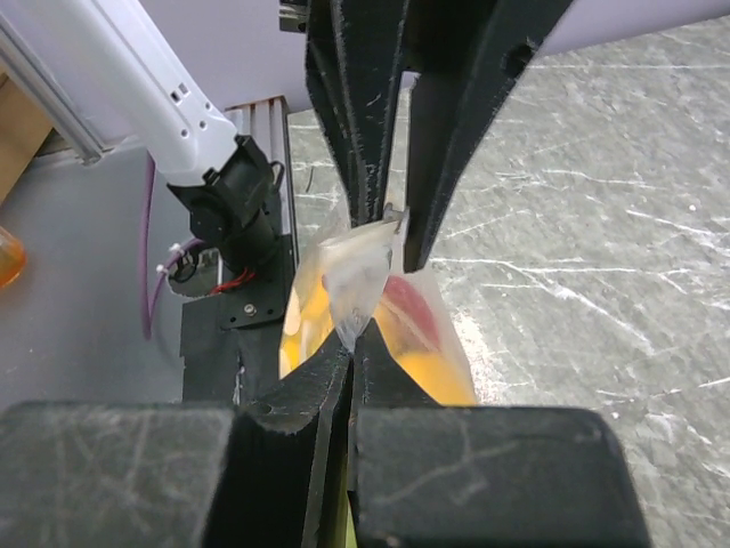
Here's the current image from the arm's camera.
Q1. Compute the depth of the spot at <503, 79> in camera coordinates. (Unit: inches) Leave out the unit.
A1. 4.9

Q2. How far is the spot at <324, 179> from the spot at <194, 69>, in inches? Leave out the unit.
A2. 10.5

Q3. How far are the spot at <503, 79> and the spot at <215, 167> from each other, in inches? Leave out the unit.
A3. 12.4

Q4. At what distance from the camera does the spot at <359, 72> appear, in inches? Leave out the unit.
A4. 4.7

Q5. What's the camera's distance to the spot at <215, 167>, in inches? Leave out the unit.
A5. 15.1

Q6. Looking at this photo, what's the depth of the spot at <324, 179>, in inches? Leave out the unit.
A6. 22.9

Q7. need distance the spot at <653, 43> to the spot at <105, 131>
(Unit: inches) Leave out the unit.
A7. 32.3

